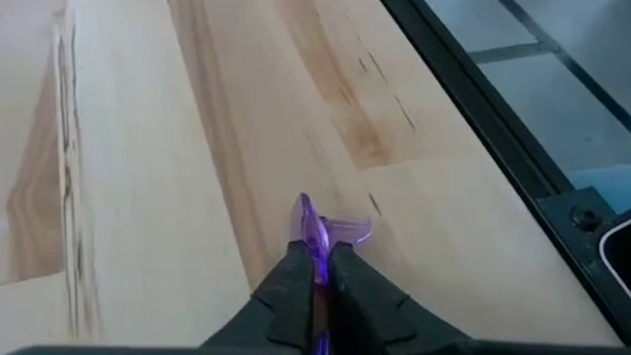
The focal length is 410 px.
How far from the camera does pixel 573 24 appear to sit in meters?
1.66

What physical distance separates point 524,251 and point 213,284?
0.08 metres

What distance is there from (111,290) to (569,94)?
1567 mm

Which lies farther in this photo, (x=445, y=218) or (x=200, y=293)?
(x=445, y=218)

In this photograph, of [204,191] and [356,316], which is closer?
[356,316]

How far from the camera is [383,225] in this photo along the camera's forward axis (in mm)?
104

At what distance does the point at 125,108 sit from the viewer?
107mm

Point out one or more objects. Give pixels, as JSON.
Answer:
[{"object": "small purple trinket", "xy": [317, 233]}]

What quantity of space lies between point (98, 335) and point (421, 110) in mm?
105

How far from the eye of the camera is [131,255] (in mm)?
87

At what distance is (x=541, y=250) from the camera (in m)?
0.11

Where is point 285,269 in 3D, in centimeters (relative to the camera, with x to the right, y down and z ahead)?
(-0.6, 2.0, 8.7)

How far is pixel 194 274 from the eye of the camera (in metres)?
0.09

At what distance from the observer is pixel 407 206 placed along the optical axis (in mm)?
109

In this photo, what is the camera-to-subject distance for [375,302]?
0.241 feet

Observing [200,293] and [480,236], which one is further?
[480,236]

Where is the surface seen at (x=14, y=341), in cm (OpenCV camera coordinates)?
(-5.9, 3.2, 7.4)
